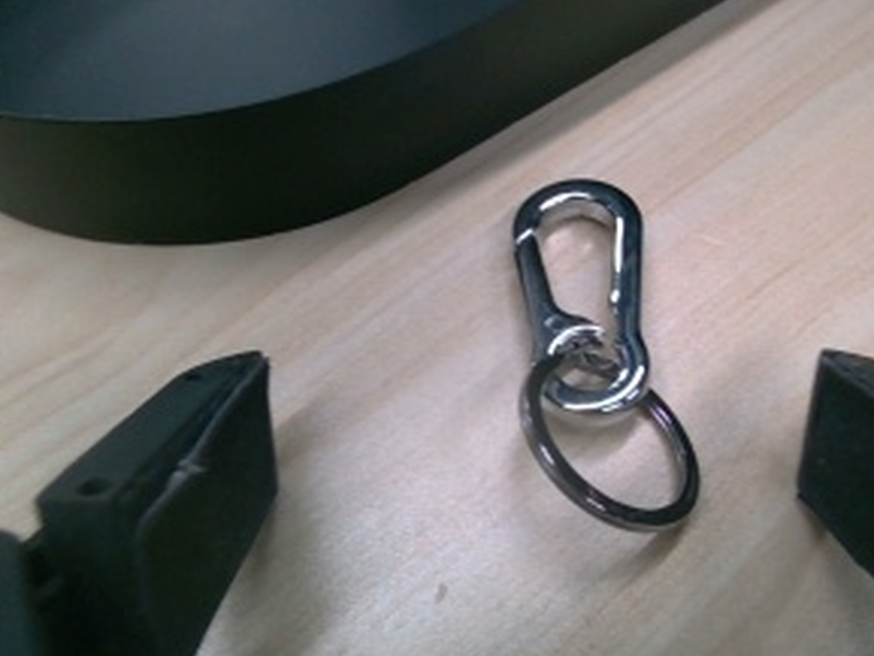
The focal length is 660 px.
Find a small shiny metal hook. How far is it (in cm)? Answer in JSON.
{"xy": [576, 201], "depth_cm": 12.5}
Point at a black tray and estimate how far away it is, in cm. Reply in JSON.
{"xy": [71, 101], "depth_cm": 13.9}
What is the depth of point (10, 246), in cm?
12.2
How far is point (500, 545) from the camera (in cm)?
9.7
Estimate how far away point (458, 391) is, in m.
0.11
